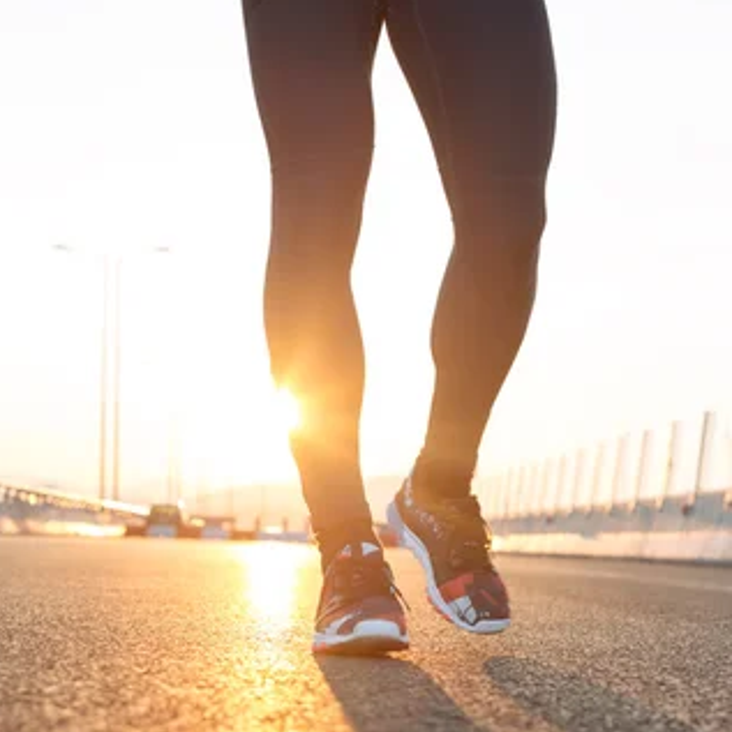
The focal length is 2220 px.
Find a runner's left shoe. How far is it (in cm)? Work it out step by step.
Location: (453, 559)
Edge pixels: (407, 481), (497, 631)
Size in the image = sqrt((497 - 407)**2 + (631 - 481)**2) = 175 px
Real size ~ 20.0 cm
Depth = focal length * real size / size in the image = 2220 * 20.0 / 175 = 253.7 cm
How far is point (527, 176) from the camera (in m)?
2.492
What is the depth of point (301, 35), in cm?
248.0
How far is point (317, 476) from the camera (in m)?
2.541
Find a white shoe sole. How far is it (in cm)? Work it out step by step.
Location: (432, 583)
Edge pixels: (386, 506), (481, 633)
Size in the image = sqrt((481 - 386)**2 + (633 - 506)**2) = 159 px
Real size ~ 18.9 cm
Depth = focal length * real size / size in the image = 2220 * 18.9 / 159 = 263.9 cm
